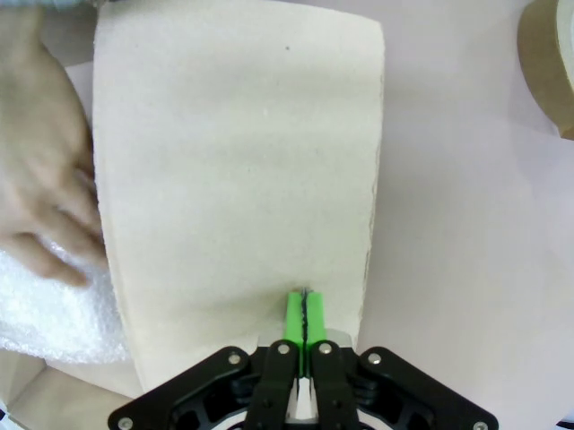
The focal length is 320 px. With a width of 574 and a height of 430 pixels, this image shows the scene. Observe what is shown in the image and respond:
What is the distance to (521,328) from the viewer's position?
0.223 meters

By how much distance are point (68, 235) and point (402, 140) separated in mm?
210

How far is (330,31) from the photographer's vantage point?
0.104 m

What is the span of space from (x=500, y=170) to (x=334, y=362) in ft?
0.601

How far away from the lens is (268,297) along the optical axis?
0.131 metres

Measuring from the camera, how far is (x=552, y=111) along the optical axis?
0.520ft

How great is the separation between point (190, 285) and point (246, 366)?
4.5cm

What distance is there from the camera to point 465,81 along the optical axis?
0.569 ft

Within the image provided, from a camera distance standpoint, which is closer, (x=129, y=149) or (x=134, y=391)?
(x=129, y=149)

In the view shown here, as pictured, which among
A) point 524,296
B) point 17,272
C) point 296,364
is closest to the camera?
point 296,364

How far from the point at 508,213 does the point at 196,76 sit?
0.221 metres

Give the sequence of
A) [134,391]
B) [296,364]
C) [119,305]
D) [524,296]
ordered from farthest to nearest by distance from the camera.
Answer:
[134,391], [524,296], [119,305], [296,364]

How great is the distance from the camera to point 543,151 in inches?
7.03

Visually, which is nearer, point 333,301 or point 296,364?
point 296,364

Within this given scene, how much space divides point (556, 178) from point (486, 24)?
0.127 m

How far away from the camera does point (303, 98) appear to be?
11.1 cm

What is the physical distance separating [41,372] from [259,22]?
0.456 m

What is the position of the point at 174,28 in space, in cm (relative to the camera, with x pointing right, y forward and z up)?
(-4.0, 9.3, 6.8)

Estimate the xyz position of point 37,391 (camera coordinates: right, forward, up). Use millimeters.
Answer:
(-310, 265, -208)

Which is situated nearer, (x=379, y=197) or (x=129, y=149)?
(x=129, y=149)

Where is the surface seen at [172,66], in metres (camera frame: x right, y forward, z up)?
(-0.040, 0.097, 0.054)

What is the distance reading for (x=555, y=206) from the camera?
189mm

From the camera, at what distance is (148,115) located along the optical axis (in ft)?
0.331
